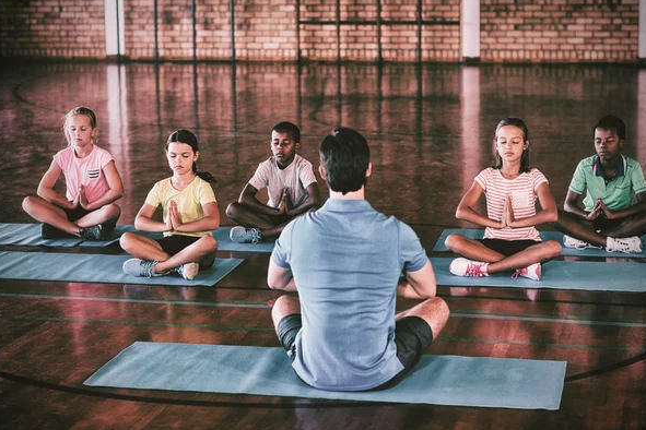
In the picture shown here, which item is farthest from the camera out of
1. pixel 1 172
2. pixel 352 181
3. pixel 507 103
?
pixel 507 103

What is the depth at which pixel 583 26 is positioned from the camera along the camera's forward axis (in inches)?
651

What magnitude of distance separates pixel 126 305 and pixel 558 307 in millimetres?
1960

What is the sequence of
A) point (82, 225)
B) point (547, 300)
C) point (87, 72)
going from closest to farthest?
point (547, 300)
point (82, 225)
point (87, 72)

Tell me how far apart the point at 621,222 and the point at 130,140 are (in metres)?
5.34

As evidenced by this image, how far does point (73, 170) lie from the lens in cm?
582

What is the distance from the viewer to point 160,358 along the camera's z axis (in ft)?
13.0

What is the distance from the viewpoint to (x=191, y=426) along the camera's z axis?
132 inches

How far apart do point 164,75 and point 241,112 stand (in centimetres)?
472

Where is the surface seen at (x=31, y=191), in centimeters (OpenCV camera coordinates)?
(-208, -17, 729)

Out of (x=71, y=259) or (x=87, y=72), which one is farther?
(x=87, y=72)

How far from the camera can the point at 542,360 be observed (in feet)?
12.7

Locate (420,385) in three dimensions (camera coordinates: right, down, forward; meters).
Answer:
(0.34, 0.60, 3.58)

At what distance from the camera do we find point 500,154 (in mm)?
5043

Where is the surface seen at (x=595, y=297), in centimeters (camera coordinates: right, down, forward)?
(125, 38, 470)

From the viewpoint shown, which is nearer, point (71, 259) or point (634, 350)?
point (634, 350)

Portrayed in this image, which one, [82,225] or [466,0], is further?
[466,0]

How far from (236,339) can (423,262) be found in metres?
1.11

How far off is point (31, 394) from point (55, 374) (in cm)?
19

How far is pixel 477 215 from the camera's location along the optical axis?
5.02 meters

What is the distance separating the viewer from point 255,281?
509 cm

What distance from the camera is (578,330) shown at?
4267 millimetres

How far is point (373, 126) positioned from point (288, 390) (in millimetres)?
6947
